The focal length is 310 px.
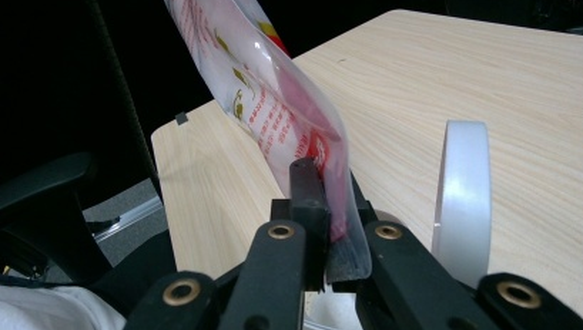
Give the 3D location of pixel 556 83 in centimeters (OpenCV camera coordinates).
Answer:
(31.0, -9.6, 36.0)

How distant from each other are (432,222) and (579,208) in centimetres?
11.0

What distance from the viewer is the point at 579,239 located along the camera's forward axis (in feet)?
0.761

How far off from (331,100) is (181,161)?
9.99 inches

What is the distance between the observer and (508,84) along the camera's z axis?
1.262 ft

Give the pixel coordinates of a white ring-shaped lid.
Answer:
[463, 199]

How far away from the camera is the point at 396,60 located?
513mm

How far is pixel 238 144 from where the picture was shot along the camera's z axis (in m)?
0.472

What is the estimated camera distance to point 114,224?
4.501 feet

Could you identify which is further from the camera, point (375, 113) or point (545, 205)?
point (375, 113)

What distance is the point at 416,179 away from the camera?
0.320 m

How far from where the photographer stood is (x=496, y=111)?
0.357 meters

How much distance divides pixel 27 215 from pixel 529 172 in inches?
24.12

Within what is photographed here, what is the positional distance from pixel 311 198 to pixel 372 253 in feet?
0.073

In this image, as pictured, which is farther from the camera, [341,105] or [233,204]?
[341,105]

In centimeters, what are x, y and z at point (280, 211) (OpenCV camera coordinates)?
(-0.3, 1.3, 9.0)

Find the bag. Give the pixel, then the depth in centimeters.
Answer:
[274, 113], 13.4 centimeters

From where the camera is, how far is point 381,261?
6.3cm

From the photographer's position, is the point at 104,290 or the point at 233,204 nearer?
the point at 233,204
